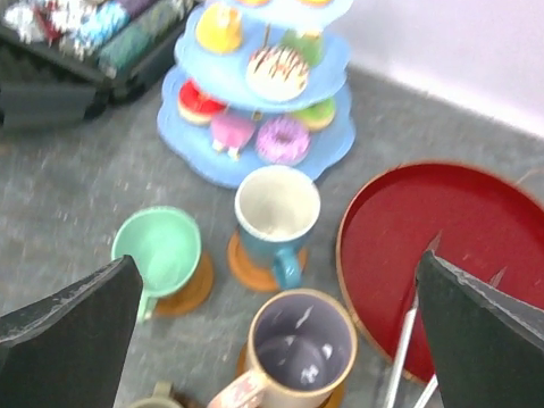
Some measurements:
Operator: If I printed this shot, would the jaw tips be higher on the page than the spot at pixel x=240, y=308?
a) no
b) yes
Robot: b
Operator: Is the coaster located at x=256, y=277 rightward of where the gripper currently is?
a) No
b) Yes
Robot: a
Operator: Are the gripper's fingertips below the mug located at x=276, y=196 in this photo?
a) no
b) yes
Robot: b
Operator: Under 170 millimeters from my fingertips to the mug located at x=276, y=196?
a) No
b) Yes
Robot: a
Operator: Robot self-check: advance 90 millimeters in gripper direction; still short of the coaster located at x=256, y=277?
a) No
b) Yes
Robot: b
